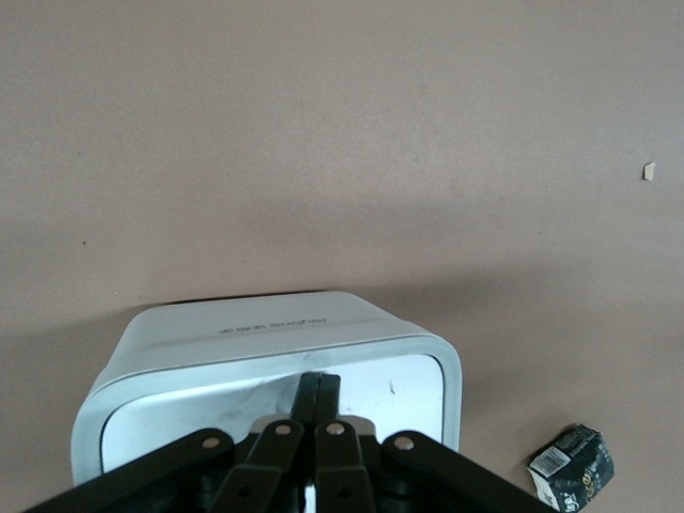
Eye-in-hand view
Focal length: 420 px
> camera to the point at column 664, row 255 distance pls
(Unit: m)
0.391
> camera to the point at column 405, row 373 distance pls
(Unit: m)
0.163
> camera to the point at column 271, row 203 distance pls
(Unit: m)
0.254
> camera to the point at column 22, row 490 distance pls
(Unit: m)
0.229
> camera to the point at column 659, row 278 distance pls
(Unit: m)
0.393
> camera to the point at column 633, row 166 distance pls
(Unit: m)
0.358
